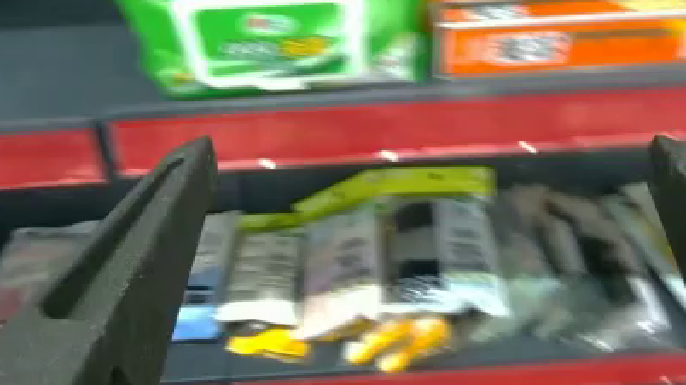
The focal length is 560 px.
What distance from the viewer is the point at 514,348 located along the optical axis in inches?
26.98

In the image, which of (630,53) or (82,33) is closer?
(630,53)

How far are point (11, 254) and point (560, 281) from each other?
2.515 feet

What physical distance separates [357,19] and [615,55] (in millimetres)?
195

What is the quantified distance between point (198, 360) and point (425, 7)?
0.557 m

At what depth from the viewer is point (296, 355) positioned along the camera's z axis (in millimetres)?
730

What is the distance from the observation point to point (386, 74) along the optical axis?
396 mm

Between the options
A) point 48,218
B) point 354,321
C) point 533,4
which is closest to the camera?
point 533,4

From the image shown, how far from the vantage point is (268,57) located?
1.234 feet

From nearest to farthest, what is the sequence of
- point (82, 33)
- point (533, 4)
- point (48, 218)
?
point (533, 4) < point (82, 33) < point (48, 218)

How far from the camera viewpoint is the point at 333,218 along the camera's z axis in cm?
82.1

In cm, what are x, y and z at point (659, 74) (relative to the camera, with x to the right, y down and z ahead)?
(23.2, -8.7, 39.0)

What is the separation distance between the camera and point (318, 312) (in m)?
0.720

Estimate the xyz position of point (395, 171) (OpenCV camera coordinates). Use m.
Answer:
(0.076, -0.030, 0.808)

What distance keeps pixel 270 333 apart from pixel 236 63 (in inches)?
17.94

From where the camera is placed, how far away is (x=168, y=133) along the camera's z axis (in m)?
0.407

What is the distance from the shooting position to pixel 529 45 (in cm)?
38.8

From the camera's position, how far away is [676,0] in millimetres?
382

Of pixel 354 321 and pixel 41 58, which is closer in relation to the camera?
pixel 41 58

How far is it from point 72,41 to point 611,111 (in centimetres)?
45.0

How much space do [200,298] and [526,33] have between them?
54.9cm

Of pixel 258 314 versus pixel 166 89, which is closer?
pixel 166 89

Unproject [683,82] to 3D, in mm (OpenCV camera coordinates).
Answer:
(246, -79, 384)
